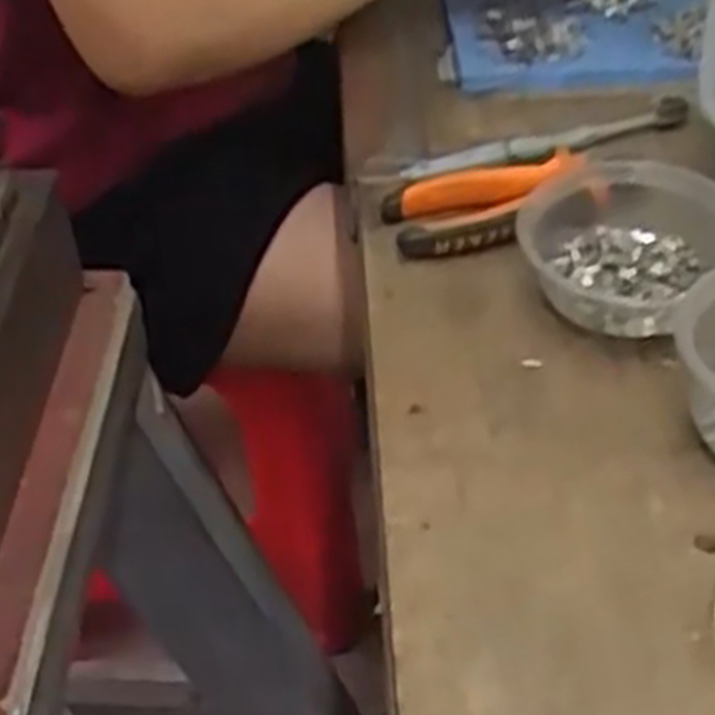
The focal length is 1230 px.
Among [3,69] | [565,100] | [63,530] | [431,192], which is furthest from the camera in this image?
[3,69]

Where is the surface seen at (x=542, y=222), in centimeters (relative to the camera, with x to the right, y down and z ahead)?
(9.6, -6.9, 64.8)

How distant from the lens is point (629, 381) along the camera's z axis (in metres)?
0.589

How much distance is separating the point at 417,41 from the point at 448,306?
26.0 centimetres

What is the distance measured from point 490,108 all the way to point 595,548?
0.346 m

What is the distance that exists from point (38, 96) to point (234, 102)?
146 mm

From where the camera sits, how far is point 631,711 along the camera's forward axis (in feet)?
1.516

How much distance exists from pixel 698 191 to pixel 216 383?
2.143 feet

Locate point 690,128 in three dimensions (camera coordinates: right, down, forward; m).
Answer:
(0.200, -0.136, 0.761)

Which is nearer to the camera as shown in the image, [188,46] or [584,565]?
[584,565]

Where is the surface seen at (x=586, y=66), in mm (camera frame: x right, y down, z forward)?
(144, -181, 801)

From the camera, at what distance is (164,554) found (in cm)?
79.6

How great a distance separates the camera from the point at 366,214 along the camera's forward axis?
718 millimetres

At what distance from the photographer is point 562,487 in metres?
0.539

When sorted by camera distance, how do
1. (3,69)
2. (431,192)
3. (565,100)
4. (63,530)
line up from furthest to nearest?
(3,69) > (565,100) > (431,192) > (63,530)

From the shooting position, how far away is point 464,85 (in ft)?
2.610

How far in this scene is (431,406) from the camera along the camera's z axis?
1.927 ft

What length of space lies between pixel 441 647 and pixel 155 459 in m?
0.337

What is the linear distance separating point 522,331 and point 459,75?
0.236 m

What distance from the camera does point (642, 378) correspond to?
1.937 ft

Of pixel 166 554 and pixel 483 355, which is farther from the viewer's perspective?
pixel 166 554

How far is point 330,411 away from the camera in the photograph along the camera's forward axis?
123.7 centimetres

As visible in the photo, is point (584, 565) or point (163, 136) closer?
point (584, 565)
